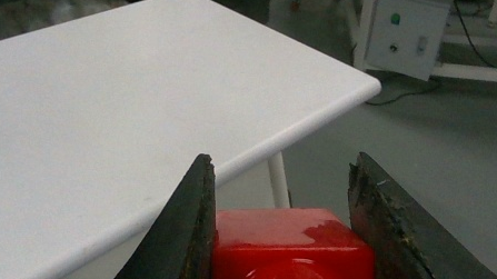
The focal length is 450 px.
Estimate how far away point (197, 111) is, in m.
0.574
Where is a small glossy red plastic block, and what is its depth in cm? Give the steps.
Position in the image: (292, 272)
Opposite edges: (214, 274), (373, 274)
Size in pixels = 373 − 214 = 159 px
Physical size ≈ 2.8 cm
Distance from the camera = focal length × physical size ÷ size in pixels = 450 × 2.8 ÷ 159 = 7.9 cm
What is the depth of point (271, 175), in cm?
76.6
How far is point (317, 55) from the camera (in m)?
0.691
